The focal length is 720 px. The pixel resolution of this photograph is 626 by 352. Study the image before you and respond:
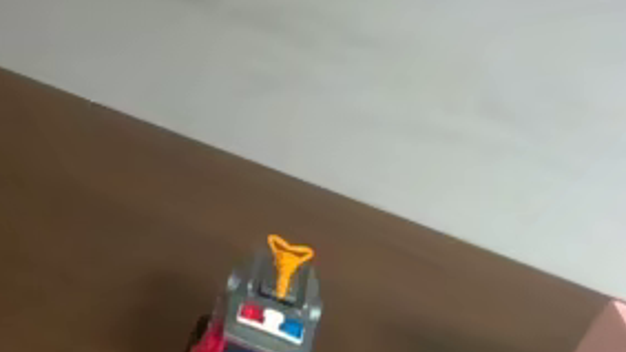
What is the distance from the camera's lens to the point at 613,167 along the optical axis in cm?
61.4

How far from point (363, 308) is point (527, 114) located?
228mm

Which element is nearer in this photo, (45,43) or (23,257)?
(23,257)

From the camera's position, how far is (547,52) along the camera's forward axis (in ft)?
1.92

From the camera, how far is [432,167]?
62.7 cm

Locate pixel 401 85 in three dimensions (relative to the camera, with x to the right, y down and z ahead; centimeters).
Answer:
(7.0, -7.3, 60.4)

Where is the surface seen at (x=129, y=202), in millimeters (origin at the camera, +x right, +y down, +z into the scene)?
(-131, 19, 499)

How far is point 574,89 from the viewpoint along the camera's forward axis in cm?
59.3

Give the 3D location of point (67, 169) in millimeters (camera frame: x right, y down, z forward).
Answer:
(-180, -5, 509)

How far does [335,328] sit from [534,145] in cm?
26.0

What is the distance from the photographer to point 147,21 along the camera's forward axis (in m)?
0.60

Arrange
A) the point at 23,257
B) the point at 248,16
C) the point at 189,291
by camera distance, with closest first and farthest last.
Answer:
the point at 23,257
the point at 189,291
the point at 248,16

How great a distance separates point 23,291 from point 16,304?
12 millimetres

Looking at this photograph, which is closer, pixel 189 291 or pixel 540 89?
pixel 189 291

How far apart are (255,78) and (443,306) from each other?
0.24 metres

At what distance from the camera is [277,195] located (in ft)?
1.95

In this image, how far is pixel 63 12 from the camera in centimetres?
60.6

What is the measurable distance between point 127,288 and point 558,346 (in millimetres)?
320

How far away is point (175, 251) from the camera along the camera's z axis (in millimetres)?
465

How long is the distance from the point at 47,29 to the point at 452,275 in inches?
15.73

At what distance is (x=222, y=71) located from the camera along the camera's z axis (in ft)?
2.01

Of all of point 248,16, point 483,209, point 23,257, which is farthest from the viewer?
point 483,209

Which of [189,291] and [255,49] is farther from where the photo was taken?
[255,49]
